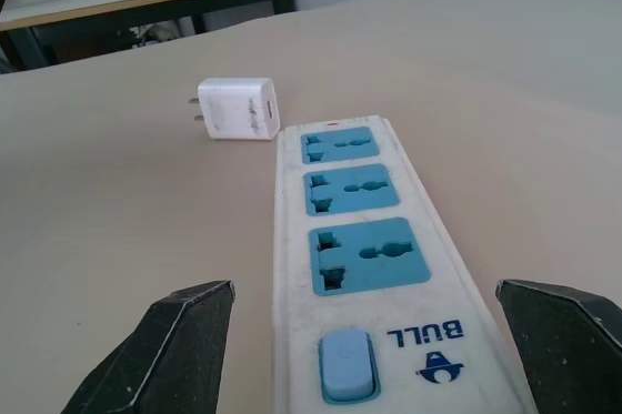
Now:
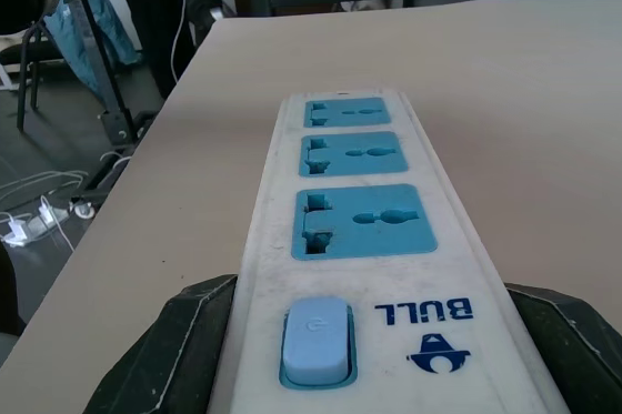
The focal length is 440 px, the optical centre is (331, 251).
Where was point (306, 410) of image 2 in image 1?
moved
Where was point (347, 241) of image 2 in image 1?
moved
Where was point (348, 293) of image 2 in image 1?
moved
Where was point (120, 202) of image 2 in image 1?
out of view
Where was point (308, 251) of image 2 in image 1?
moved
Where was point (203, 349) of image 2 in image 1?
on the gripper
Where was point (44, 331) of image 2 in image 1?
out of view
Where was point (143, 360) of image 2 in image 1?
on the gripper
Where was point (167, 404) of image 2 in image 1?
on the gripper
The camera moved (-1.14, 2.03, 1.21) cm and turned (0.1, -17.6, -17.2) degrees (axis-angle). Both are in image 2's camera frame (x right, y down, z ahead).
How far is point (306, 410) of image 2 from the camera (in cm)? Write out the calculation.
Same point in image 1: it moved, so can't triangulate
Depth ≈ 6.6 cm
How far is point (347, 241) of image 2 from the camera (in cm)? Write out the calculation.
Same point in image 1: it moved, so can't triangulate
Depth ≈ 10.1 cm
